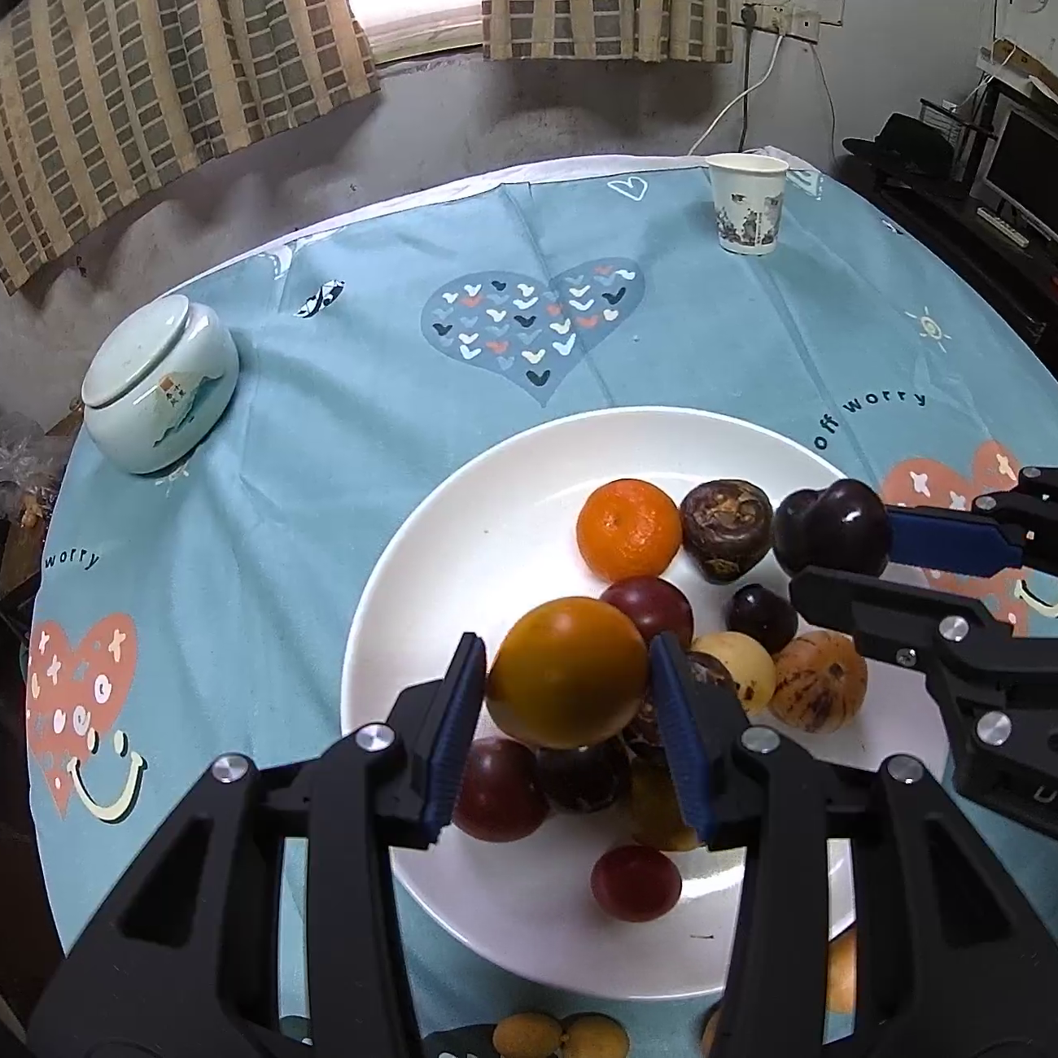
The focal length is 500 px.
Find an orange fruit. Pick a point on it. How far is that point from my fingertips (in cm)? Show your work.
Where the fingertips would meet: pixel (565, 646), depth ~ 13.1 cm
Orange fruit: pixel (627, 531), depth ~ 19.7 cm
Forward = object depth - fingertip depth = 19.7 - 13.1 = 6.6 cm
Right of the fingertips ~ 2.4 cm
Down from the fingertips ~ -2.9 cm
Distance = sqrt(forward**2 + right**2 + down**2) = sqrt(6.6**2 + 2.4**2 + (-2.9)**2) = 7.6 cm
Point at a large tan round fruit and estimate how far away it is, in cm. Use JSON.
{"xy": [567, 677], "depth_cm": 10.8}
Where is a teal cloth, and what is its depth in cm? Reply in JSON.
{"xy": [238, 560], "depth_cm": 23.3}
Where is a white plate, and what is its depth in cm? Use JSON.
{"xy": [486, 548], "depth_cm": 22.2}
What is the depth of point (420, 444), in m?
0.272
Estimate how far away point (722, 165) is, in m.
0.313
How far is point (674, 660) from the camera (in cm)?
10.6
